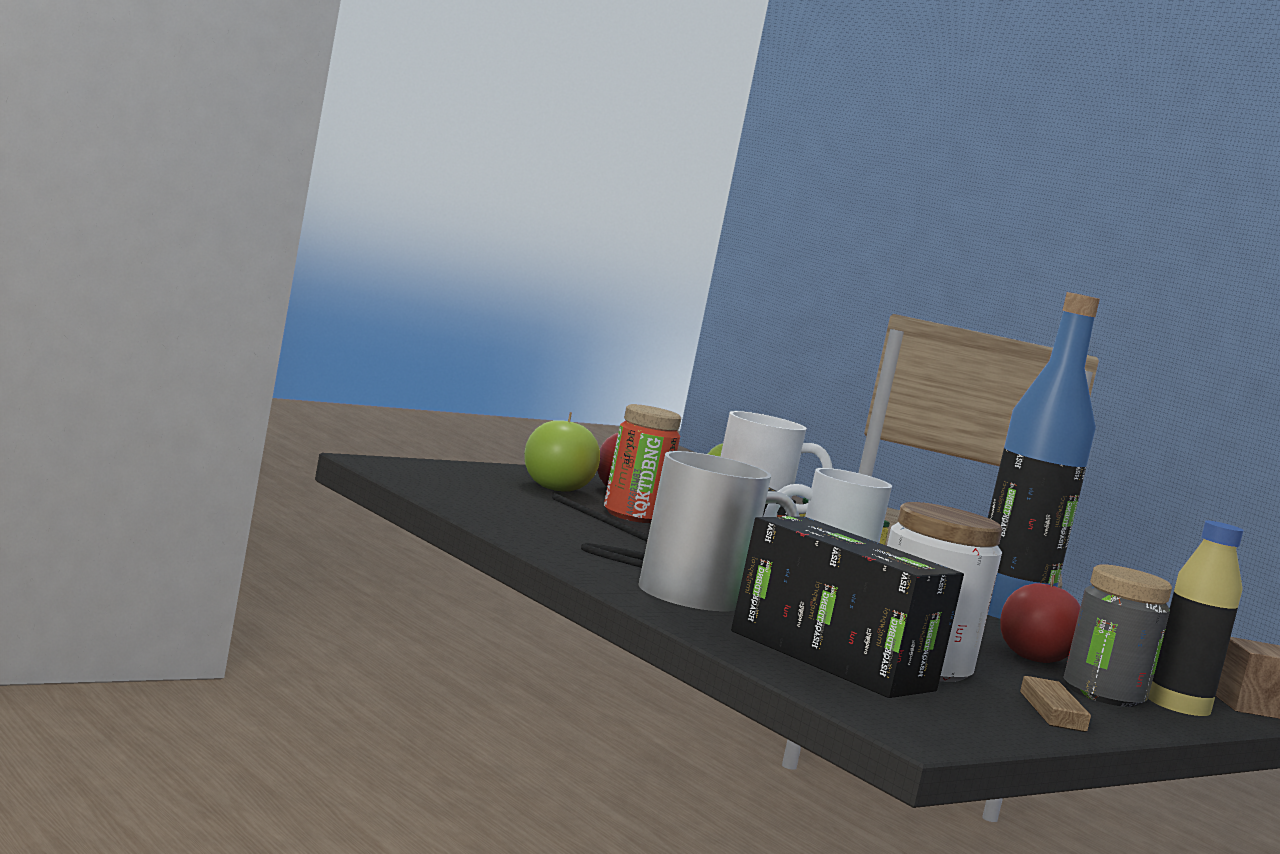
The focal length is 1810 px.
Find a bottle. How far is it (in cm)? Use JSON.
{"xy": [1200, 624], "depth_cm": 142.9}
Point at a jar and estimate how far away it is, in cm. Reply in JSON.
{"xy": [640, 461], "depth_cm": 174.1}
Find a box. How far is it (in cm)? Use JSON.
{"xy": [847, 605], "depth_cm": 133.3}
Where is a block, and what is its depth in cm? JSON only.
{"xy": [1055, 704], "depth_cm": 132.6}
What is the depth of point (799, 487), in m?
1.562
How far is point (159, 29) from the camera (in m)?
2.894
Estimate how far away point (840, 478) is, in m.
1.598
